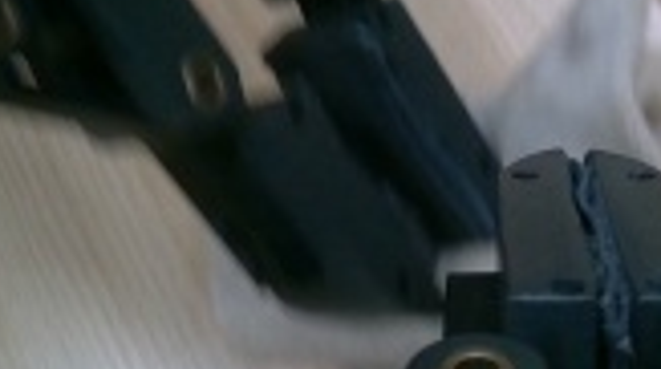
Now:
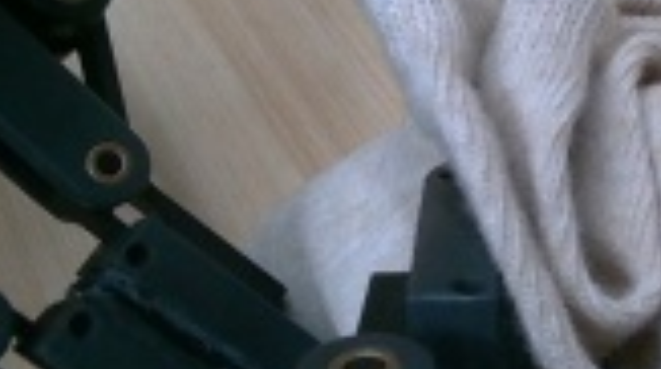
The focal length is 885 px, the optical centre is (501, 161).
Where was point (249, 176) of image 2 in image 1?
hidden
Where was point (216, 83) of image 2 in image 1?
hidden
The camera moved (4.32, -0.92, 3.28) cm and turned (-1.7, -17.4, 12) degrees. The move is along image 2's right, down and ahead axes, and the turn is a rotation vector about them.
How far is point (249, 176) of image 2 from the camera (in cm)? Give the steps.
Match in image 1: hidden, so can't triangulate
Depth ~ 16.6 cm
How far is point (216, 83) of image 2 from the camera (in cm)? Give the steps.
Match in image 1: hidden, so can't triangulate
Depth ~ 18.1 cm
